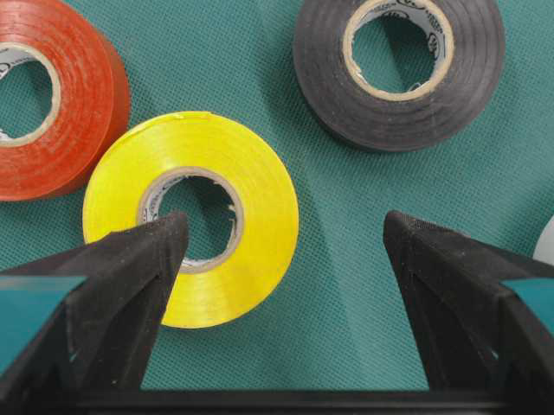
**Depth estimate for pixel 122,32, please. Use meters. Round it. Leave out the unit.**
0.21

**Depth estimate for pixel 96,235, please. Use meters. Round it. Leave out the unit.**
0.19

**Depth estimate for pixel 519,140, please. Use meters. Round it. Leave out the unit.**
0.21

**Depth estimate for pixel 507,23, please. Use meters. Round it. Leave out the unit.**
0.21

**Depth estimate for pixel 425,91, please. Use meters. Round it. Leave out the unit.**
0.19

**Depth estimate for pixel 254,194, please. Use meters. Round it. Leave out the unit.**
0.19

